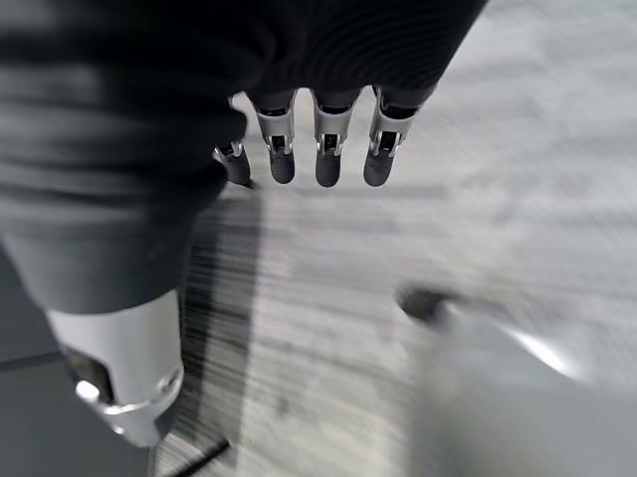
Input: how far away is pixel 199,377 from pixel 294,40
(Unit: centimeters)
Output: 91.7 centimeters.
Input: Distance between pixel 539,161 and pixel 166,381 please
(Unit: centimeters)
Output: 60.9 centimeters.
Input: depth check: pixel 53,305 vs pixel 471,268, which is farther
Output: Pixel 471,268.
